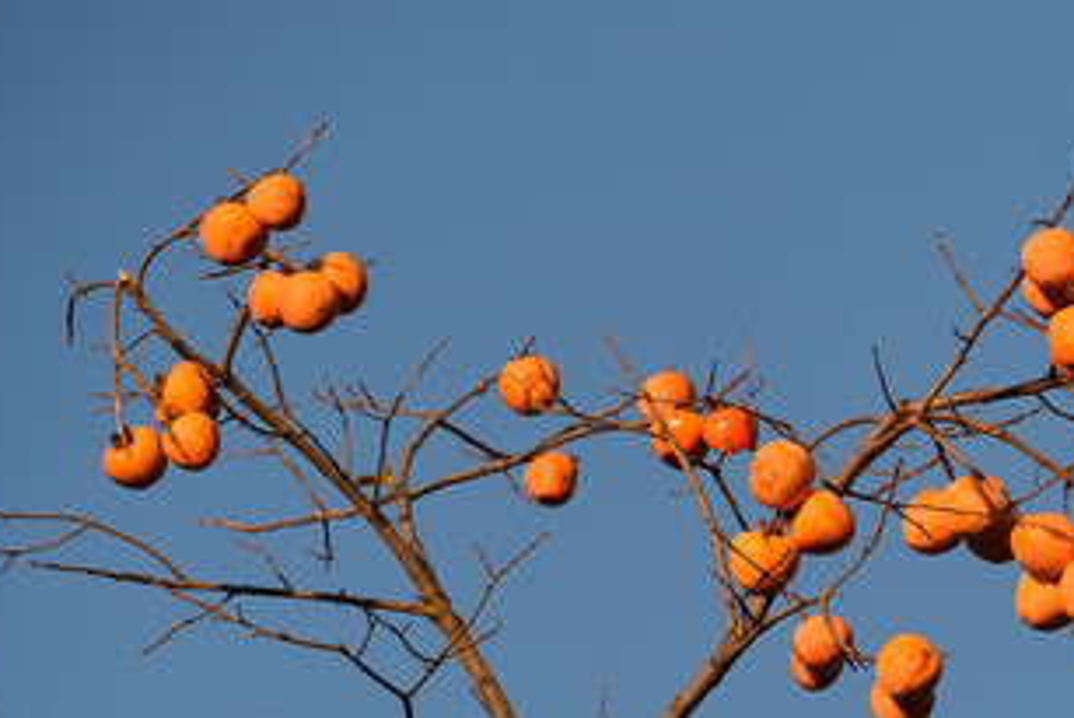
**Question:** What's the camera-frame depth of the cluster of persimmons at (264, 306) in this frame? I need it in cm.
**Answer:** Approximately 306.8 cm.

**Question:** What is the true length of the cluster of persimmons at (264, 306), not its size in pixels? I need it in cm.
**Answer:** Around 34.4 cm, longest side.

